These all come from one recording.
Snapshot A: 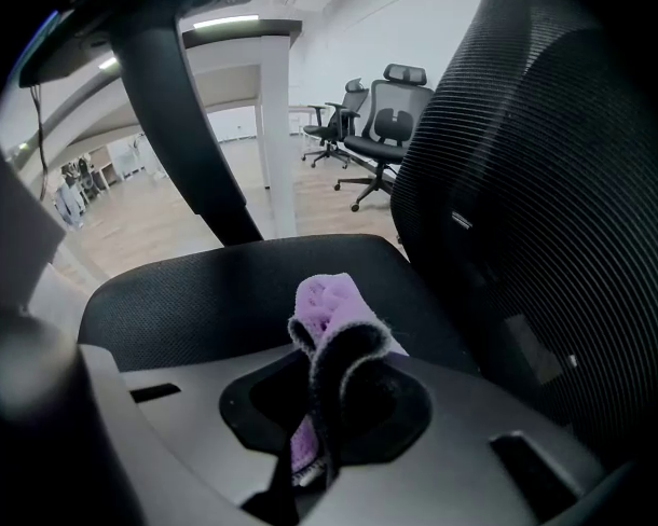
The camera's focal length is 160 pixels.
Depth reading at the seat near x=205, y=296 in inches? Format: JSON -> {"estimate_in": 4.6}
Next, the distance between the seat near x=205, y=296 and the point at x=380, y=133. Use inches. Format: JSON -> {"estimate_in": 62.5}
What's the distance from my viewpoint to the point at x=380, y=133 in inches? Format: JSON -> {"estimate_in": 44.1}
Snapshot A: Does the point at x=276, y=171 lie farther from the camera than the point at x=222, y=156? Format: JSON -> {"estimate": true}
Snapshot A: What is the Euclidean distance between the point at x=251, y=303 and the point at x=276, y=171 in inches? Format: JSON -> {"estimate_in": 12.5}
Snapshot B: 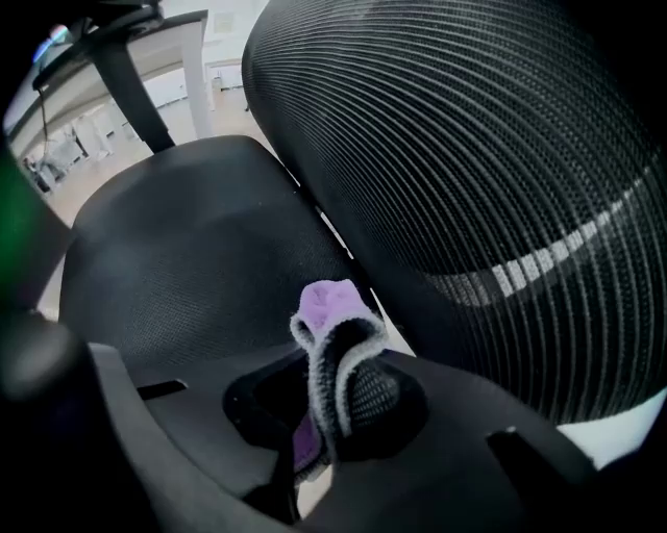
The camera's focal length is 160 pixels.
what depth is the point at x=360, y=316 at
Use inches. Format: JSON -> {"estimate_in": 3.1}
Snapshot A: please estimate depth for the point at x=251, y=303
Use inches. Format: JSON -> {"estimate_in": 4.8}
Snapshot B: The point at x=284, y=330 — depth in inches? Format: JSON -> {"estimate_in": 4.8}
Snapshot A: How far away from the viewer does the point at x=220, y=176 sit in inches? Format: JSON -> {"estimate_in": 5.0}
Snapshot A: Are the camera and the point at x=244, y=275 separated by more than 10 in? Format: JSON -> {"estimate": false}
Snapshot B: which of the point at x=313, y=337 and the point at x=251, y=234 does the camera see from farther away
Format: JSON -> {"estimate": "point at x=251, y=234"}
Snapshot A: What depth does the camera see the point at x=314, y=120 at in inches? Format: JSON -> {"estimate_in": 108.3}
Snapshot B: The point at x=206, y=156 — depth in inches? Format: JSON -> {"estimate_in": 7.2}
